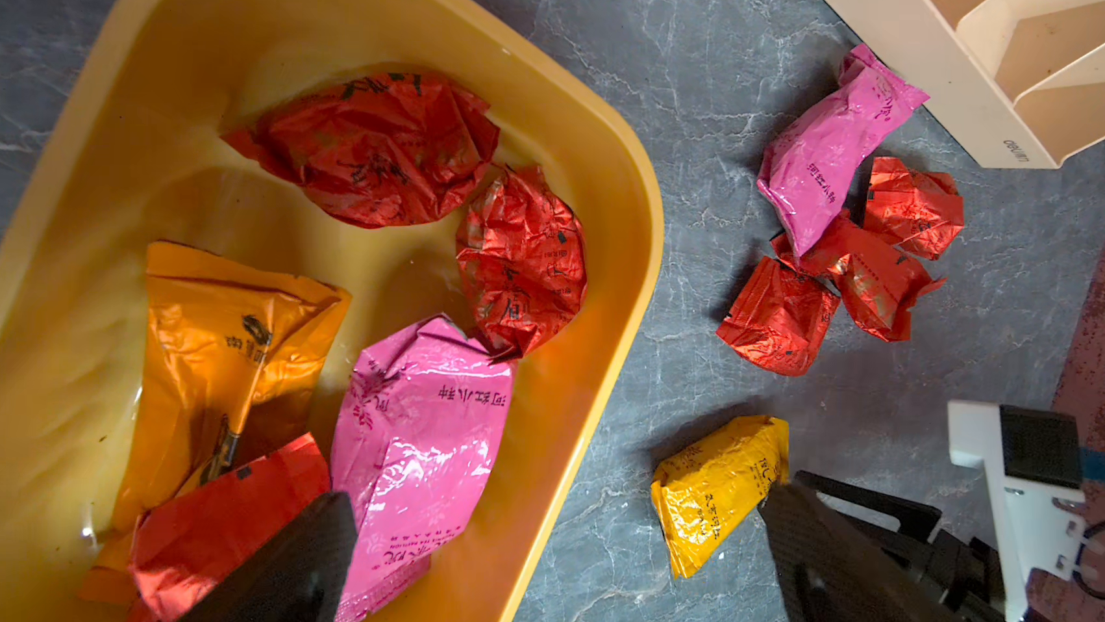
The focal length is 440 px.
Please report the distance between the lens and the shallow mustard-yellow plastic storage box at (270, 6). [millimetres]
127 mm
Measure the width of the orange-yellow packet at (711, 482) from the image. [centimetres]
5.0 cm
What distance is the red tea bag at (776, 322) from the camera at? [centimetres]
24.6 cm
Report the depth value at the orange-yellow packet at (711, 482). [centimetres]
24.6 cm
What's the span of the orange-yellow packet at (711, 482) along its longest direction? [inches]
3.8 in
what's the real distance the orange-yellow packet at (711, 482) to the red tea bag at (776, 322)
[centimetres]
9.2 cm
